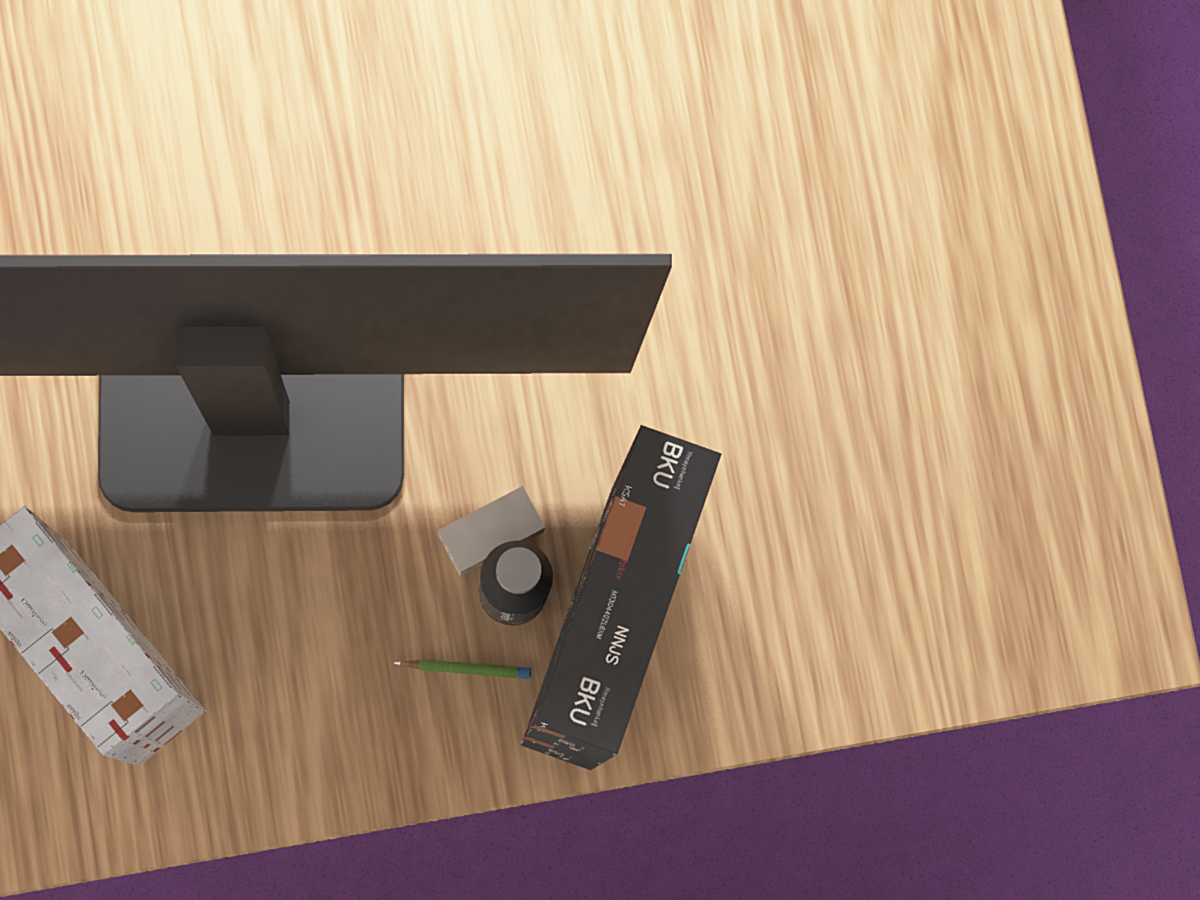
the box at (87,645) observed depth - 1.7 meters.
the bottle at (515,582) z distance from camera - 1.8 meters.
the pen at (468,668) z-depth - 1.9 meters.
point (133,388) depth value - 1.9 meters.
